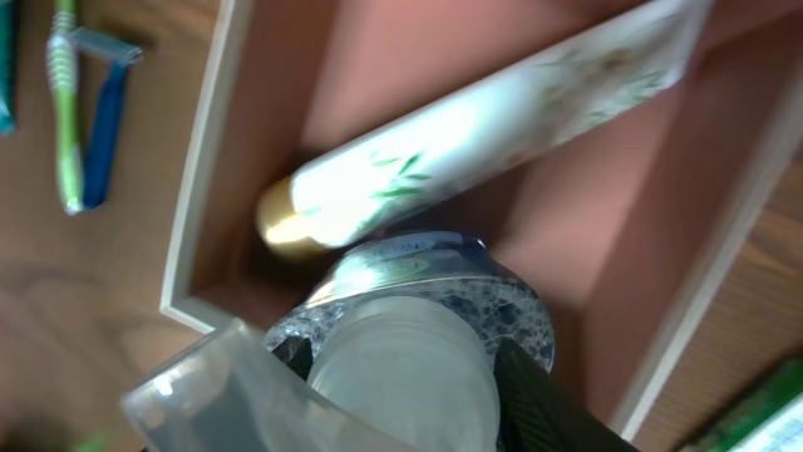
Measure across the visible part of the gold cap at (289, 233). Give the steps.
Real span: about 4.2 cm
Edges: (264, 191), (305, 259)
Span in pixels = sqrt((305 - 264)^2 + (259 - 191)^2) = 79 px
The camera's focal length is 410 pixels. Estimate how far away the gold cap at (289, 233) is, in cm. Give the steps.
Depth = focal length * real span / span in pixels = 410 * 4.2 / 79 = 21.8 cm
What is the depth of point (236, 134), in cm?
18.1
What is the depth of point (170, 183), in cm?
27.1
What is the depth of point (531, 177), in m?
0.225
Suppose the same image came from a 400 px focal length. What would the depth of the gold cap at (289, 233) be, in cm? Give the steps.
Depth = focal length * real span / span in pixels = 400 * 4.2 / 79 = 21.3 cm
